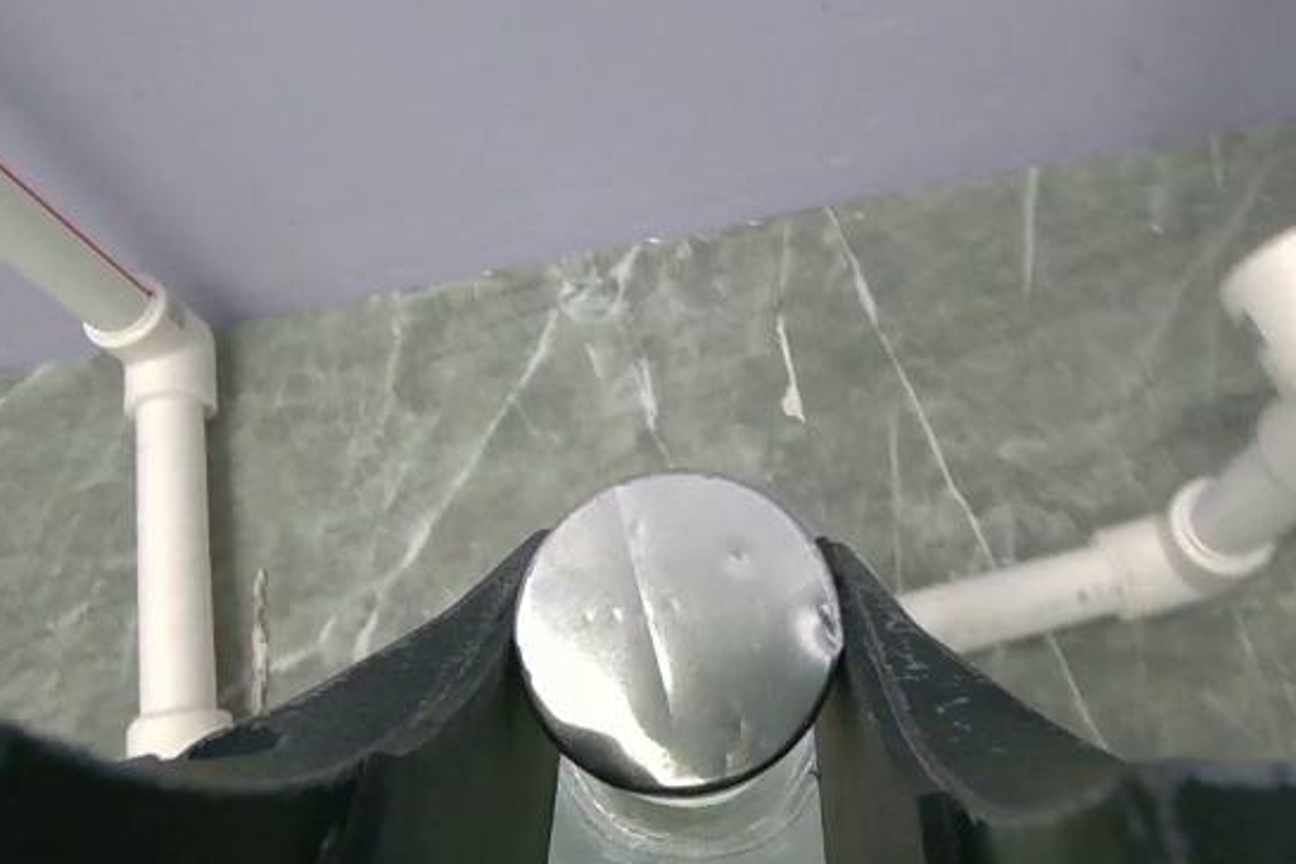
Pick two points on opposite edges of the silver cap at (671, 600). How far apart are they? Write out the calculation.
Physical span ≈ 3.4 cm
Edge pixels: (644, 477), (713, 788)
Apparent span = √((713 - 644)² + (788 - 477)²) = 319 px
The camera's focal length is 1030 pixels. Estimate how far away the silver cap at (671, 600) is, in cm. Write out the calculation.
Depth = focal length · physical span / apparent span = 1030 · 3.4 / 319 = 11.0 cm
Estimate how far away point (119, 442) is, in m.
0.43
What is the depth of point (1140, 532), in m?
0.35
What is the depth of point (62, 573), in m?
0.41
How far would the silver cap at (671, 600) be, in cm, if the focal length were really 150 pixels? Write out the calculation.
Depth = focal length · physical span / apparent span = 150 · 3.4 / 319 = 1.6 cm
